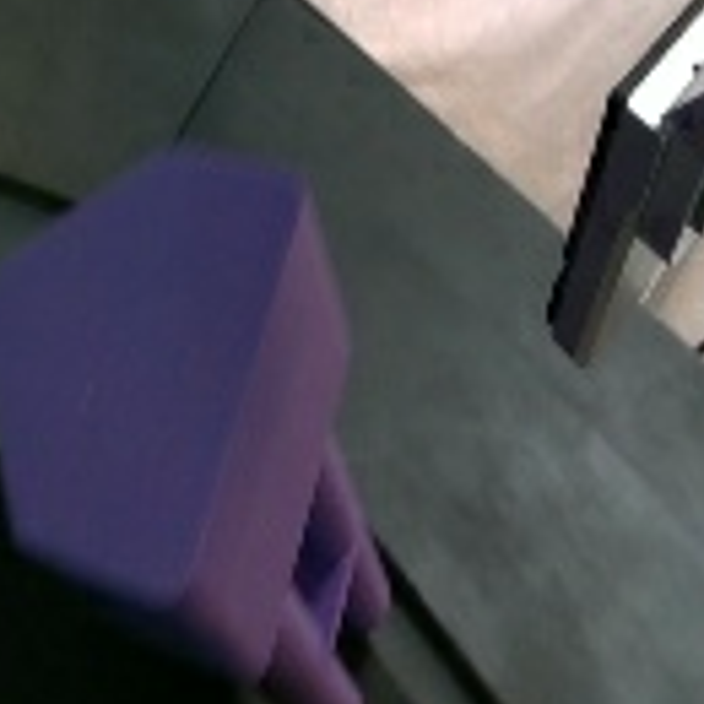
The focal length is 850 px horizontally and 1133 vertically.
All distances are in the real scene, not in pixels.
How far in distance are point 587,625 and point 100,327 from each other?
0.310 m

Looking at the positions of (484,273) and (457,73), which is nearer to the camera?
(484,273)

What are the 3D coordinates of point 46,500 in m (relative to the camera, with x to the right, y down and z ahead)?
(-0.044, 0.016, 0.121)

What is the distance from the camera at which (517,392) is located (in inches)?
17.65

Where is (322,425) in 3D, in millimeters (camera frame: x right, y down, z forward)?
(-6, 10, 157)

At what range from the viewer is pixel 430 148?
21.26 inches

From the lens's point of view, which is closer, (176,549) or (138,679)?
(176,549)

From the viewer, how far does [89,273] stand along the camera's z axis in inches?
5.25

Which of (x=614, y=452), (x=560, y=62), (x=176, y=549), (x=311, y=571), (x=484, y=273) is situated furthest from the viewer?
(x=560, y=62)

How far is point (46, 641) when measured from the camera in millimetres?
190

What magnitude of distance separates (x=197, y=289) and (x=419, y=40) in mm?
562

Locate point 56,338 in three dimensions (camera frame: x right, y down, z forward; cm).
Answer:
(-4.6, -0.2, 13.0)

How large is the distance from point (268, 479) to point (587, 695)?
277mm

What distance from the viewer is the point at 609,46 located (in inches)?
22.91

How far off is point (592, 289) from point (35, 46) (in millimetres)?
388

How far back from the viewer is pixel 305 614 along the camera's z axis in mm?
202

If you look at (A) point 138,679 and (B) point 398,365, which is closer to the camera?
(A) point 138,679

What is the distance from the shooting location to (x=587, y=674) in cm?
37.7

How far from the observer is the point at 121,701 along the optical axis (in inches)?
7.02

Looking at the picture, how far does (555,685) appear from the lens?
37.3 cm

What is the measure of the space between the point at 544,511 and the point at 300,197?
0.309 meters

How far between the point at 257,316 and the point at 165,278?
1.6 centimetres

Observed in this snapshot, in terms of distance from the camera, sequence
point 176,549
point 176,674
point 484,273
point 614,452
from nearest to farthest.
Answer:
point 176,549, point 176,674, point 614,452, point 484,273
